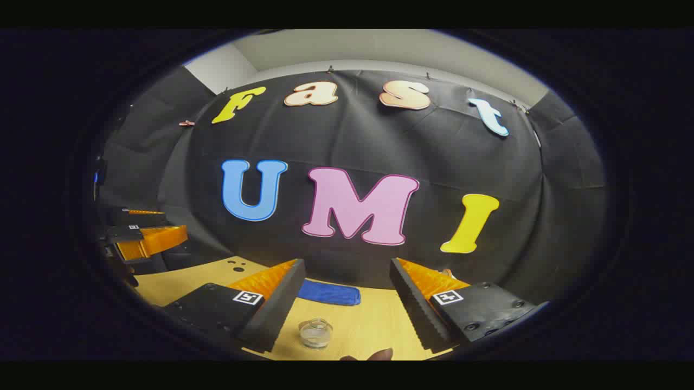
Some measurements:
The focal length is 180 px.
Q: Is the point at <207, 299> less than 150 millimetres from the camera? (yes/no)
A: Yes
Q: Depth-wise, the point at <270, 259> or the point at <249, 285>: which comes first?
A: point at <249, 285>
Q: I'd like the distance from the camera to the point at <450, 296>. In mm, please. No need to be exact.
A: 72
Q: Identify whichever of the point at <473, 300> and the point at <393, 255> lies farther from the camera.
A: point at <393, 255>
Q: Between the point at <393, 255> and the point at <249, 285>, what's the distance in mm? No need to be exact.
A: 647
Q: I want to know how far the point at <258, 289> is from the camera. In mm, please. No need to be exact.
A: 92
